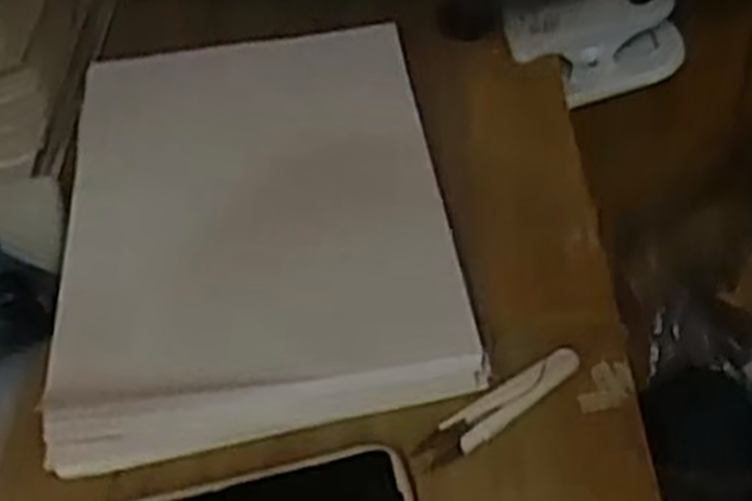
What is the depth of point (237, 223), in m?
0.634
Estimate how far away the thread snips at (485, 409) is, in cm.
55.1
